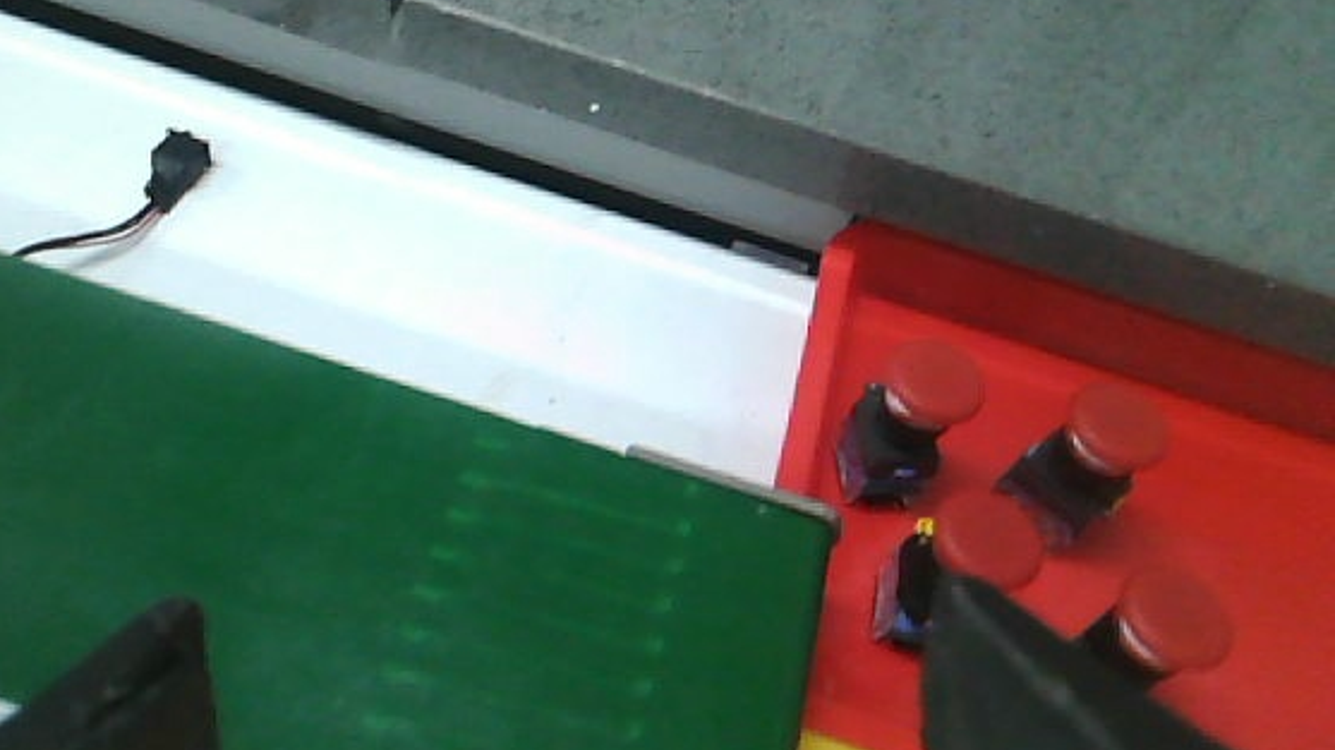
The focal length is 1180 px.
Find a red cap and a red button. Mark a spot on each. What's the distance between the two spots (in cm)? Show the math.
Red cap: pixel (986, 537), depth ≈ 40.5 cm
Red button: pixel (1120, 430), depth ≈ 44.2 cm
Offset across the image ≈ 7.2 cm
Depth offset = 44.2 − 40.5 = 3.7 cm
Total distance = √(offset across the image² + depth offset²) = √(7.2² + 3.7²) = 8.1 cm
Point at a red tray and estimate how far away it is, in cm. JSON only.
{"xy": [1235, 504], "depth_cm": 52.3}
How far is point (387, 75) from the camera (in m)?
0.550
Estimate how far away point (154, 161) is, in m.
0.544
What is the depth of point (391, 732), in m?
0.348
